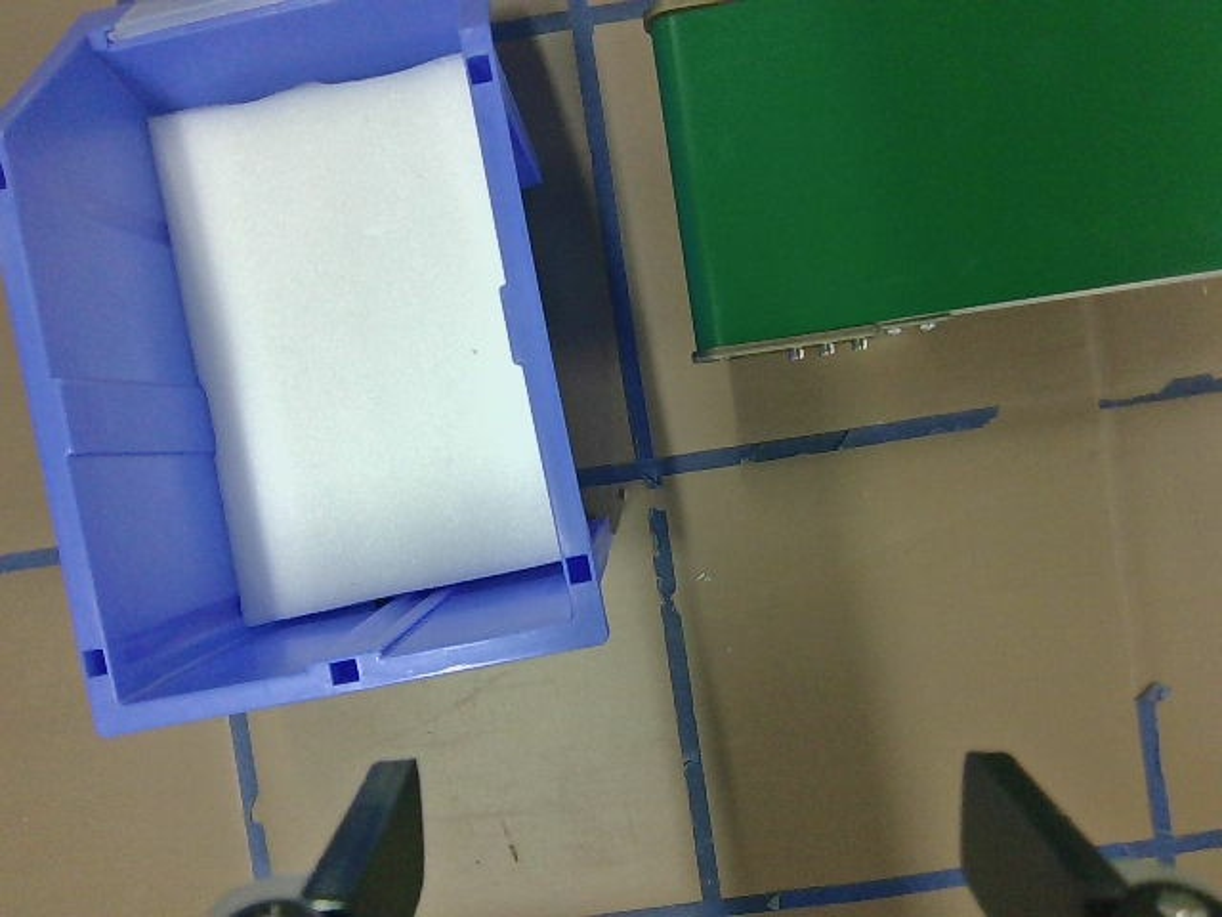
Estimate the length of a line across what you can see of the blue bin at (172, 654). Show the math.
True span ≈ 20.1 cm
Edge pixels: (26, 387), (537, 294)
Span in the image = √((537 - 26)² + (387 - 294)²) = 519 px
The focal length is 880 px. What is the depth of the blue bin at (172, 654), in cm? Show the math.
Distance from the camera = focal length × true span / span in the image = 880 × 20.1 / 519 = 34.1 cm
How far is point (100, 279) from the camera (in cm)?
38.0
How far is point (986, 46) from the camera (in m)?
0.39
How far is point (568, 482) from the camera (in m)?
0.33
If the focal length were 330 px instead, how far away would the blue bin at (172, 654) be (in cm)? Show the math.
Distance from the camera = focal length × true span / span in the image = 330 × 20.1 / 519 = 12.8 cm
